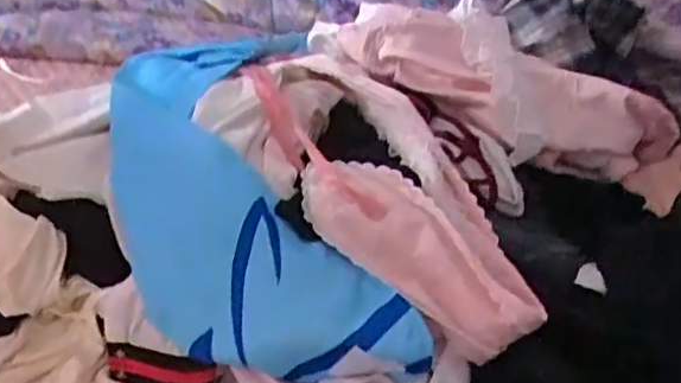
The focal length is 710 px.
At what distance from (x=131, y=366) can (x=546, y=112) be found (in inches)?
21.84

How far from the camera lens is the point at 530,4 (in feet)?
3.616

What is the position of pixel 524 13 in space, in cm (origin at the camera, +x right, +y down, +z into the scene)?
(28.7, -27.7, 109.5)

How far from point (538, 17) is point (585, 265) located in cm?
52.7

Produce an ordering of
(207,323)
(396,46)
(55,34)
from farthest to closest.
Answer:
(55,34) > (396,46) > (207,323)

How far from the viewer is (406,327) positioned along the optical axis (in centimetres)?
55.7

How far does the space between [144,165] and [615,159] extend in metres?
0.537

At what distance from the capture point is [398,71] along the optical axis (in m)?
0.858

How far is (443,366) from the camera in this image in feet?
1.953

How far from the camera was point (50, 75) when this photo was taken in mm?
1043

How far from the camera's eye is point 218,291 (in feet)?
1.797

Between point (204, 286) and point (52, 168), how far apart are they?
0.294 meters

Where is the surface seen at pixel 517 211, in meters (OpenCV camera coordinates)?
(0.193, 0.022, 0.768)

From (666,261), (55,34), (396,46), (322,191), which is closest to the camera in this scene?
(322,191)

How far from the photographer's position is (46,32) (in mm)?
1077

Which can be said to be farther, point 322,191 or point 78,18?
point 78,18

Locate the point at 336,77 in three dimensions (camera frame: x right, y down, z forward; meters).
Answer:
(-0.005, -0.125, 0.774)

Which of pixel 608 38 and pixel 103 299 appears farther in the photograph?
pixel 608 38

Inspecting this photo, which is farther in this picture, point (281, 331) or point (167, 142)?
point (167, 142)

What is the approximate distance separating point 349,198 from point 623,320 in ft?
0.932

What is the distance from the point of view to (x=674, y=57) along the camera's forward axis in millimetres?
1172

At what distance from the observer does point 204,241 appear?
0.560 metres

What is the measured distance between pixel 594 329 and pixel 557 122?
0.301 metres
